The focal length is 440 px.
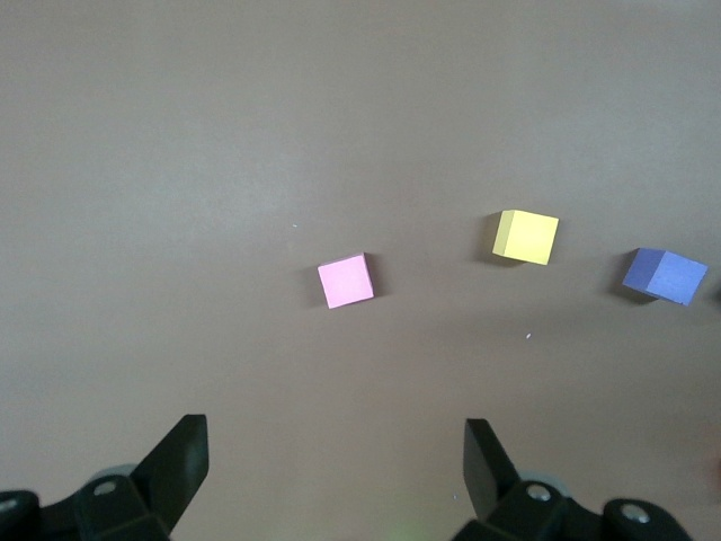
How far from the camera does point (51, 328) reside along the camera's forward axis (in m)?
0.66

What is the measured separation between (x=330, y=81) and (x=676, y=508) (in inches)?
33.16

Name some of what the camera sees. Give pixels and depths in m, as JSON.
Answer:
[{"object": "yellow cube", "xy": [528, 237], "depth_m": 0.576}]

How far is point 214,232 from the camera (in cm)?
64.2

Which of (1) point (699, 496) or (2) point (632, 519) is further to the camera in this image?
(1) point (699, 496)

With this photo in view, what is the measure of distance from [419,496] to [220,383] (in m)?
0.36

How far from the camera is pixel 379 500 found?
691 millimetres

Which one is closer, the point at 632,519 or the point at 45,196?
the point at 632,519

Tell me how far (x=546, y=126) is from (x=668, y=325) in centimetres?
35.1

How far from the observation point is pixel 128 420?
68.0cm

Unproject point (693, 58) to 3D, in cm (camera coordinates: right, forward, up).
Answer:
(45.8, 60.4, 30.2)

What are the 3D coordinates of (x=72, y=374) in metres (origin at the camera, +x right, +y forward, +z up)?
(-0.452, 0.672, -0.154)

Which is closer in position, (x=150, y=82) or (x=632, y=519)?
(x=632, y=519)

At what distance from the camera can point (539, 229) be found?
575mm

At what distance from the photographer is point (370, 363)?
664 mm

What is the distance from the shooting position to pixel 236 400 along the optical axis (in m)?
0.67

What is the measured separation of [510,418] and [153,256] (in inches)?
23.42

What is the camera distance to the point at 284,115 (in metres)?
0.62
